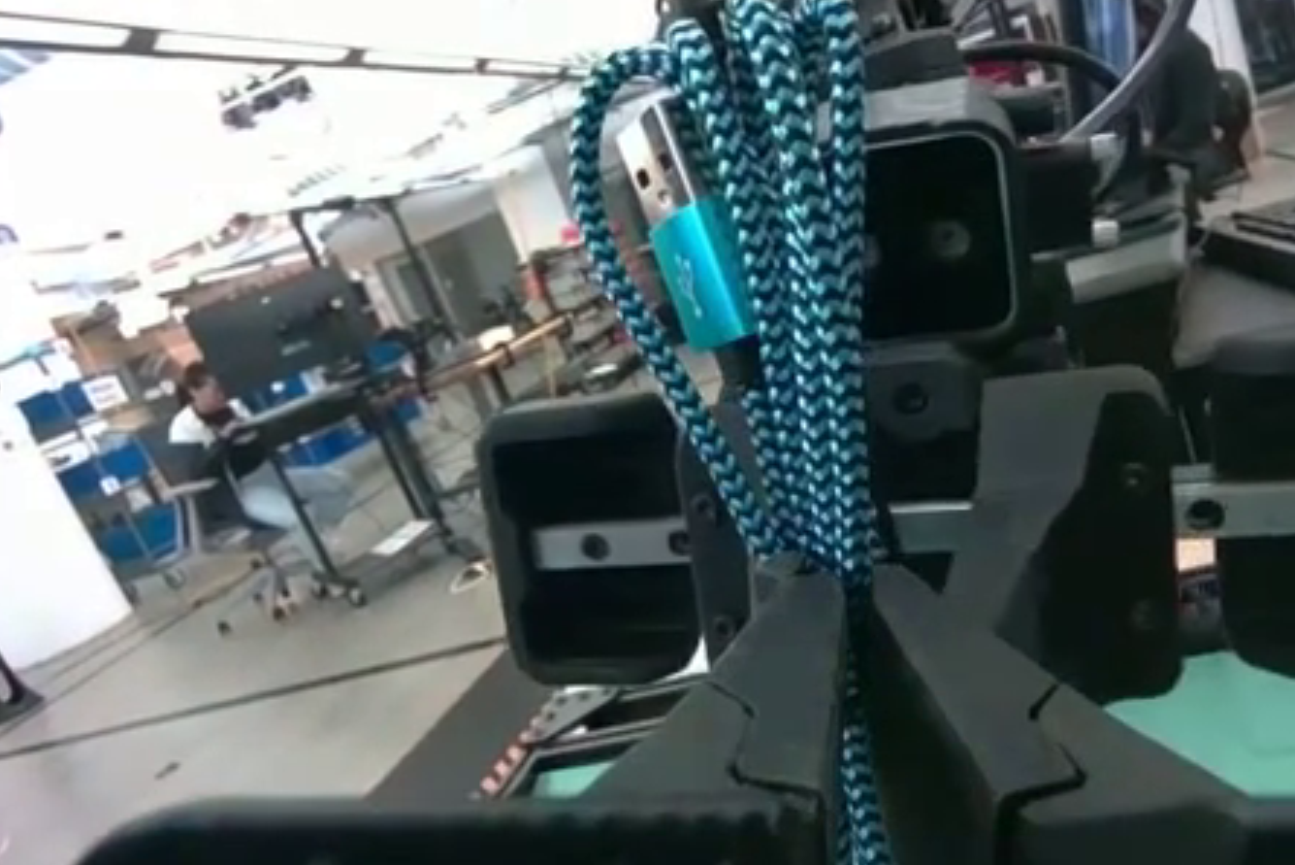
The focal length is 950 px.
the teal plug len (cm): 2.8
